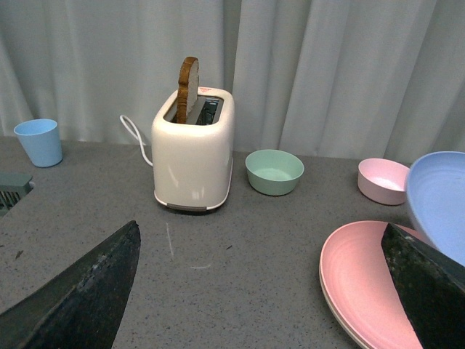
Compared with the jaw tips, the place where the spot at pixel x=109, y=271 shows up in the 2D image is lower.
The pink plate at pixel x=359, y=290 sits 0.361 metres from the gripper's fingertips.
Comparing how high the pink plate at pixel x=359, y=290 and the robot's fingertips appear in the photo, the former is lower.
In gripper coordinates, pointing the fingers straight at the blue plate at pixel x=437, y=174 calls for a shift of 0.275 metres right and 0.128 metres down.
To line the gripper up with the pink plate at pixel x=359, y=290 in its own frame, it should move 0.164 metres right and 0.262 metres down.
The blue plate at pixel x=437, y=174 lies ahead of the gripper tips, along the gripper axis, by 0.269 metres.
